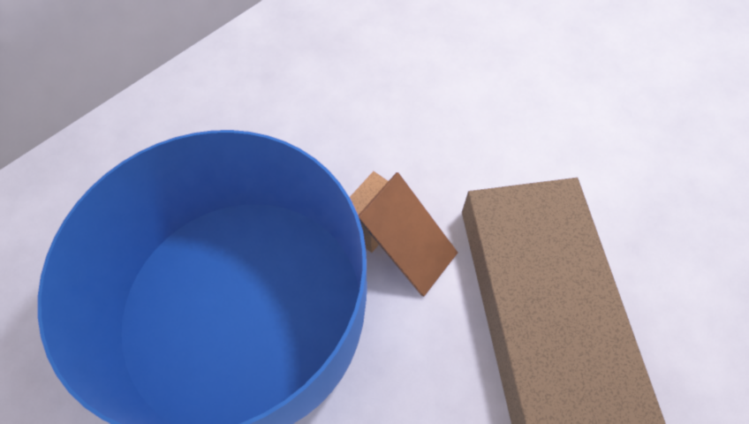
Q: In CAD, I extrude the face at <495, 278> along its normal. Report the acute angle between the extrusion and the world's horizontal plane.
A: 89 deg
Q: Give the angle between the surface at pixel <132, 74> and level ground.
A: 90 deg
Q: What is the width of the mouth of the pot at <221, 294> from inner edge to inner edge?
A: 22.7 centimeters
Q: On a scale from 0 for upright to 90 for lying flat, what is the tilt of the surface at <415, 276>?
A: 45 deg
